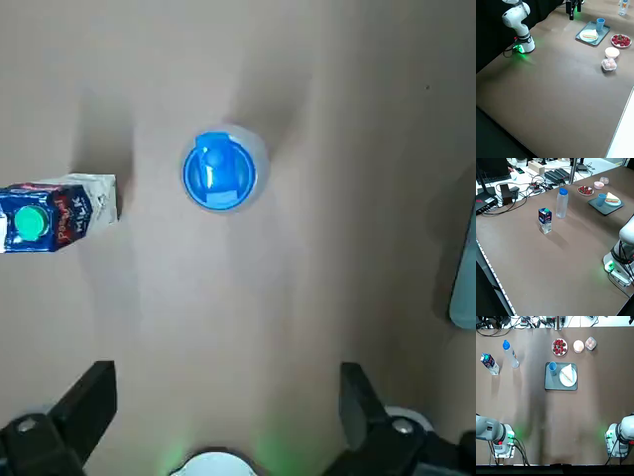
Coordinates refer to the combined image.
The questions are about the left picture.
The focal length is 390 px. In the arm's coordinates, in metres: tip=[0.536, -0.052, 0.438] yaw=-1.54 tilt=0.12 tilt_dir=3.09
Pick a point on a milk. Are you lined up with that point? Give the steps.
Milk: pixel (45, 214)
Going straight down, the gripper lands at: (253, 206)
Offset right in the picture ≈ -0.218 m
Offset up in the picture ≈ 0.019 m (measured parallel to the ground, though from here the point appears below the landing spot)
Picture right, in the arm's axes = (cos(yaw), sin(yaw)) = (cos(-1.54), sin(-1.54)) = (0.031, -1.000)
Picture up, in the arm's axes = (-sin(yaw), cos(yaw)) = (1.000, 0.031)
Move = offset right × picture right + offset up × picture up = -0.218 × (0.031, -1.000) + 0.019 × (1.000, 0.031) = (0.012, 0.219) m
Goal = tip + move = (0.536, -0.052) + (0.012, 0.219) = (0.548, 0.167) m
Distance to move = √(0.012² + 0.219²) = 0.219 m
Lined up (within 0.02 m)? 0.219 ≥ 0.02, so no
